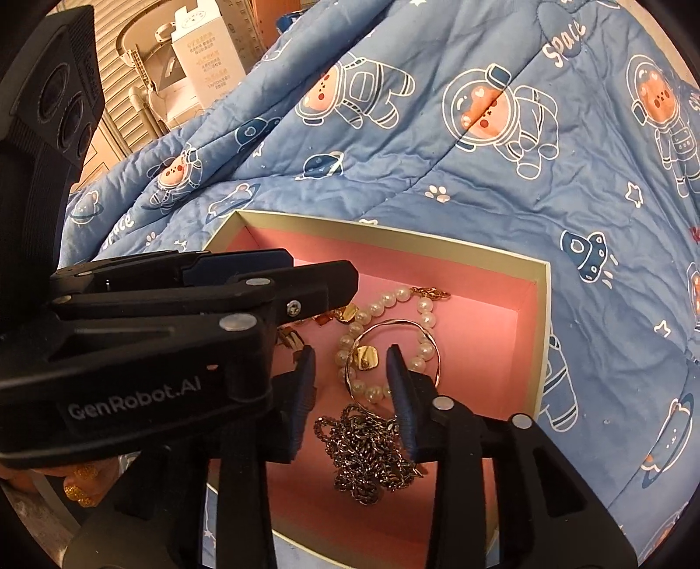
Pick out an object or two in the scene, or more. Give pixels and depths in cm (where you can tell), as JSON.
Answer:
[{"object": "pearl strand", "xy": [384, 301]}, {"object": "pink-lined box", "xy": [535, 333], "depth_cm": 9.8}, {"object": "dark chain", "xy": [365, 455]}, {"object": "thin gold bangle", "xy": [395, 325]}, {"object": "gold square earring", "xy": [366, 356], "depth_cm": 14.6}]

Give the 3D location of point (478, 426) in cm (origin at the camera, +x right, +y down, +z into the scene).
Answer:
(3.8, 4.3, 6.5)

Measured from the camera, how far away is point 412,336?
149 mm

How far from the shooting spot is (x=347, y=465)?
11.2 centimetres

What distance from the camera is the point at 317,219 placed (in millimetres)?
150

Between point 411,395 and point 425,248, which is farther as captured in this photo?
point 425,248

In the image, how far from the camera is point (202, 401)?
1.49 inches

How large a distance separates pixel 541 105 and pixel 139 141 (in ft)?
5.05

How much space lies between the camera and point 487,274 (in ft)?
0.42

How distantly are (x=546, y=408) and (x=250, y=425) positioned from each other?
0.14 metres

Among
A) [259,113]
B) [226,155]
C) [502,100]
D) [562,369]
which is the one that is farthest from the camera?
[226,155]

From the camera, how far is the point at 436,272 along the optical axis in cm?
14.6

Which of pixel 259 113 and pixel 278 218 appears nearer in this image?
pixel 278 218

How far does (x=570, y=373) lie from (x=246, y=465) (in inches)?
6.49

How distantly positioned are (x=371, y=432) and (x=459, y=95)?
24.2 cm

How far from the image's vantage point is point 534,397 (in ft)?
0.25

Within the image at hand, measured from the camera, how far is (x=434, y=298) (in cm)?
15.6

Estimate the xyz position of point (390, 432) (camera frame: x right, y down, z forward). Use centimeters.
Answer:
(2.0, 7.4, 11.8)
